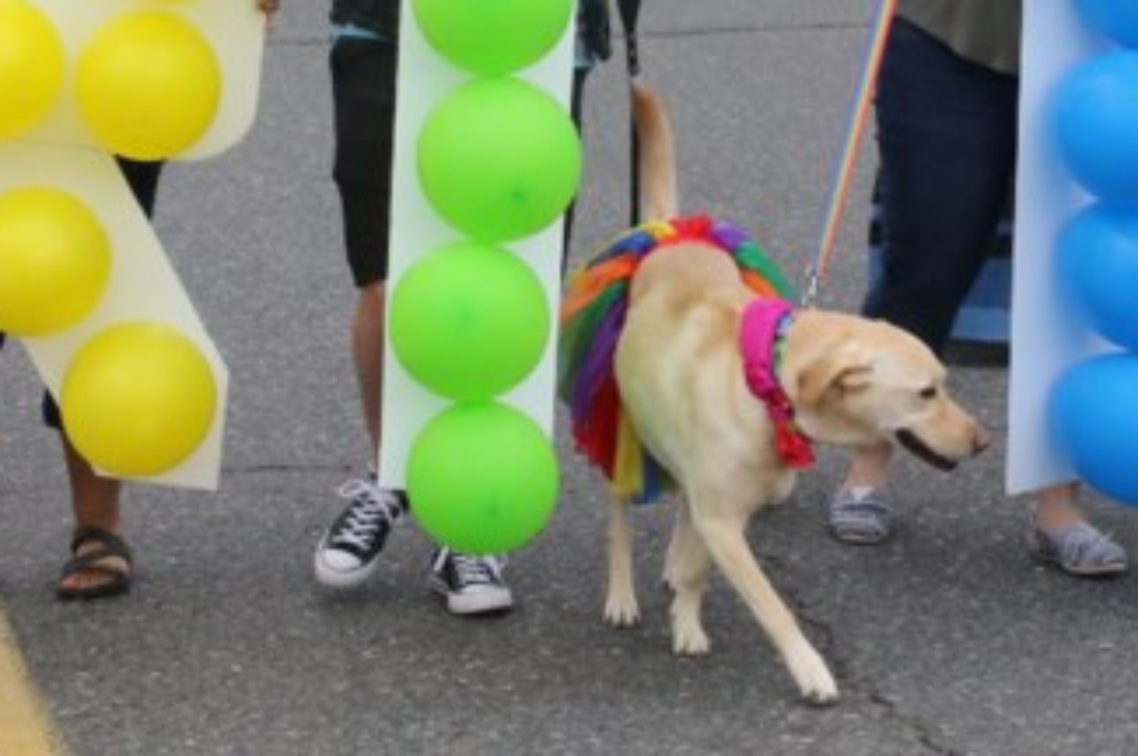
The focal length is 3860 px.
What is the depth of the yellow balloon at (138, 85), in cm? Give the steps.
Edge pixels: (150, 9), (149, 161)
True size ≈ 23.5 cm
Size in the image = sqrt((150 - 149)^2 + (161 - 9)^2) = 152 px
Depth = focal length * true size / size in the image = 3860 * 23.5 / 152 = 596.8 cm
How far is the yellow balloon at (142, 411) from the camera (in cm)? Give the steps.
Edge pixels: (60, 401), (222, 401)
True size ≈ 25.5 cm
Size in the image = 222 - 60 = 162 px
Depth = focal length * true size / size in the image = 3860 * 25.5 / 162 = 607.6 cm
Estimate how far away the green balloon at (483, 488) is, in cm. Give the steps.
Edge pixels: (405, 478), (560, 478)
True size ≈ 23.8 cm
Size in the image = 560 - 405 = 155 px
Depth = focal length * true size / size in the image = 3860 * 23.8 / 155 = 592.7 cm
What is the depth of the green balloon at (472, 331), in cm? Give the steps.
Edge pixels: (387, 322), (553, 322)
True size ≈ 25.3 cm
Size in the image = 553 - 387 = 166 px
Depth = focal length * true size / size in the image = 3860 * 25.3 / 166 = 588.3 cm
